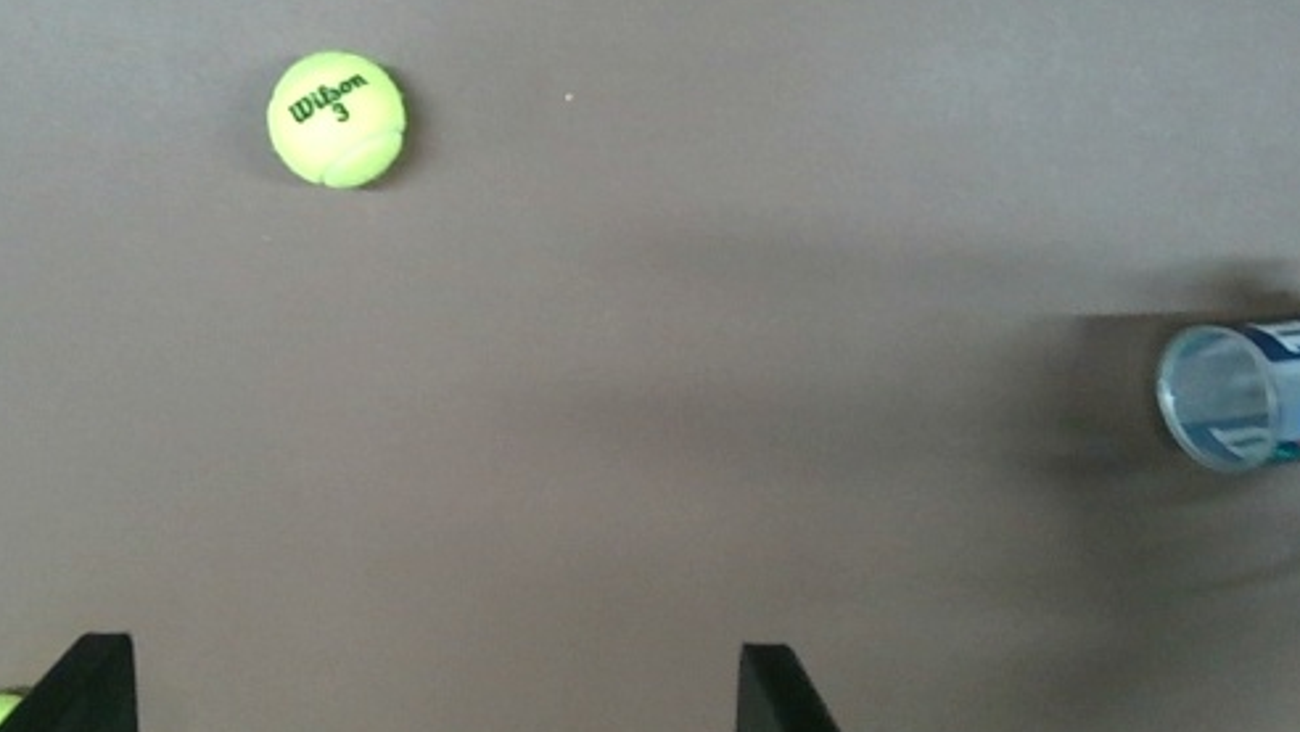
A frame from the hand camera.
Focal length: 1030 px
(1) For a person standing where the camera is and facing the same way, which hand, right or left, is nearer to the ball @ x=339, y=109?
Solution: left
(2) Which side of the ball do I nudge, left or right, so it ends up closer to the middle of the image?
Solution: left
